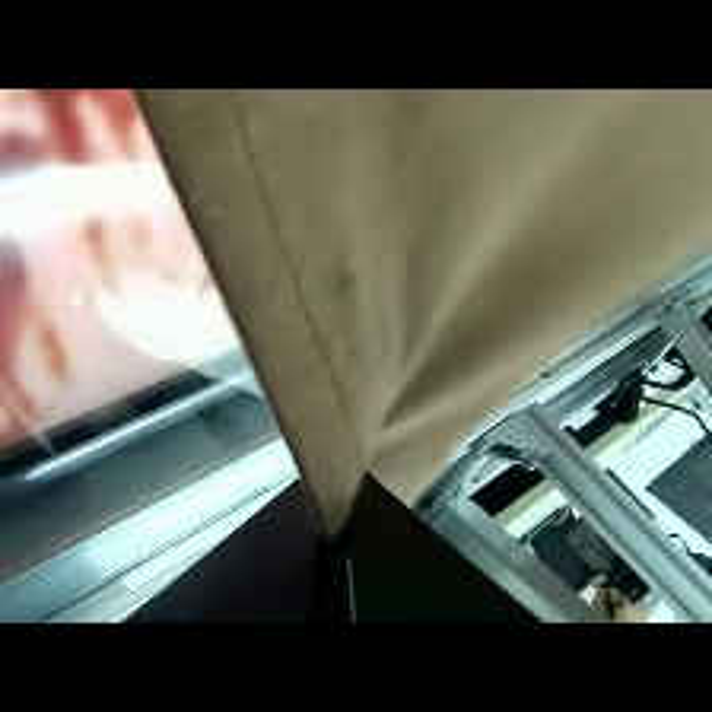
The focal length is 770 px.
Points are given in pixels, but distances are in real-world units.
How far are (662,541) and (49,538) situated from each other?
324 millimetres

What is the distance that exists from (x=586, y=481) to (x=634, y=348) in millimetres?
271

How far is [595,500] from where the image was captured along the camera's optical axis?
0.426 metres

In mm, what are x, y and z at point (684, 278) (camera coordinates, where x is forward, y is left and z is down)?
(551, -255, -65)

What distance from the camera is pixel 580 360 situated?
49.4 centimetres

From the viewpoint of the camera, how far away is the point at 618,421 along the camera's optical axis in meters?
0.777

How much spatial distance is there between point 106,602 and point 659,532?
294mm

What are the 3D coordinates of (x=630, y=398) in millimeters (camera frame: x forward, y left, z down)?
(744, -292, 30)

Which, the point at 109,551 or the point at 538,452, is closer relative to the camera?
the point at 109,551

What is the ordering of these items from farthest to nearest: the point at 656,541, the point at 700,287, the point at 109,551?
the point at 700,287, the point at 656,541, the point at 109,551

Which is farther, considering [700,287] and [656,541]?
[700,287]

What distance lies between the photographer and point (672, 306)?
0.540m

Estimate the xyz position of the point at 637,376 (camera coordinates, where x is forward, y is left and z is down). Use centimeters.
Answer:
(71.5, -28.6, 0.8)

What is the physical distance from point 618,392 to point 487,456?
0.326m

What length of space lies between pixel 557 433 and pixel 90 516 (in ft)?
0.938

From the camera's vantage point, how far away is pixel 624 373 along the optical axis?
2.249 ft

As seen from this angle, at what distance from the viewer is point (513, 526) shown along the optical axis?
2.555 feet

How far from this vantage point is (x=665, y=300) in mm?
540

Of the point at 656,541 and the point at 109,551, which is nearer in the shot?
the point at 109,551

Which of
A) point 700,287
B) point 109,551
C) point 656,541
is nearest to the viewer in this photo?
point 109,551

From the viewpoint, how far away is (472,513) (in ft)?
1.737

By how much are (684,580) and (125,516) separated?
0.305 meters

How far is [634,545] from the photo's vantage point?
41.9 centimetres
